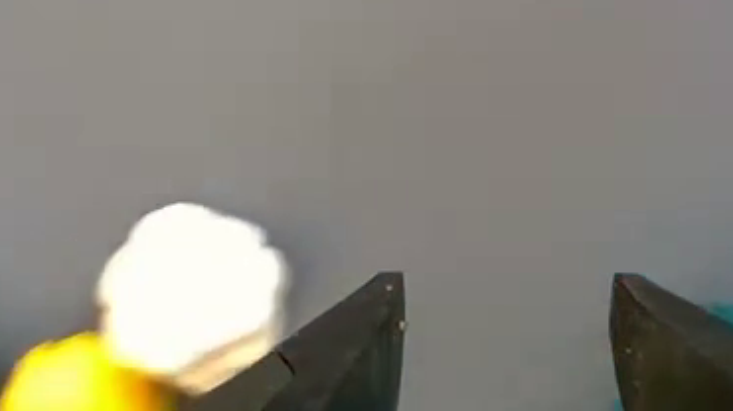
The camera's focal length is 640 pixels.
If the photo is rotated 90 degrees clockwise, which ends up farther right: the garlic bulb or the lemon? Format: JSON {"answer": "the garlic bulb"}
Would it be wrong to say the gripper is to the right of the lemon in the wrist camera image? Format: JSON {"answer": "no"}
If the image were mistakenly rotated a full 360 degrees, which side of centre would the lemon land on, right or left? Format: JSON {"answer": "left"}
